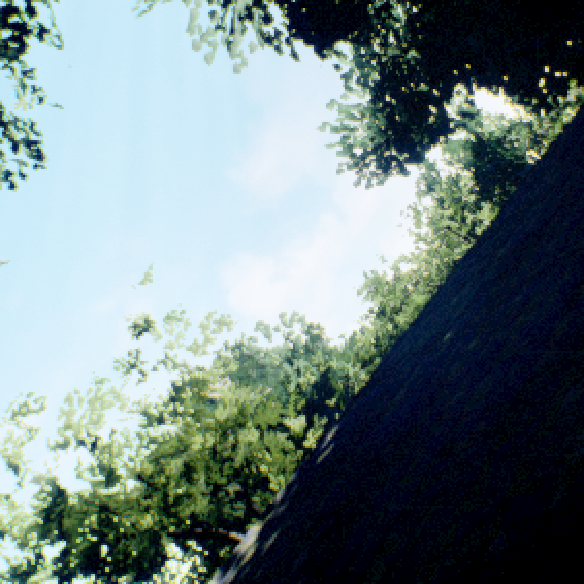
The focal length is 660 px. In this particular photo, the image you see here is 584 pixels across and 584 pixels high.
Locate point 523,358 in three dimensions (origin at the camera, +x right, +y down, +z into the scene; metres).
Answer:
(1.54, 0.43, 4.23)

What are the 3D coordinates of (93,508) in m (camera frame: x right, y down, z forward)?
(-6.67, 7.45, 25.21)

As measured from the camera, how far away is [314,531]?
518 cm

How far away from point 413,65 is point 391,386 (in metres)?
10.5

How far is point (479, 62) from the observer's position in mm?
13885

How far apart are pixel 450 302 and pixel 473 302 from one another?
1038mm

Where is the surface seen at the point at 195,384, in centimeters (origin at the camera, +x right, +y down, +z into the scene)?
(-360, 356, 2749)

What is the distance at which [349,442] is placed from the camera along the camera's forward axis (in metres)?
6.48

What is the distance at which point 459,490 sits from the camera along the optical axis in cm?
352

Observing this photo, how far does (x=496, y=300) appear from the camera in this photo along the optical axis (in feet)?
19.8

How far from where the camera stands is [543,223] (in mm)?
6900

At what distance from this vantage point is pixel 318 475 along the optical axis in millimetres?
6488

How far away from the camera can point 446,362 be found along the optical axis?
19.0 ft

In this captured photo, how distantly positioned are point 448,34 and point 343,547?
12.9m

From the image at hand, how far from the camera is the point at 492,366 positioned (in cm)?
464
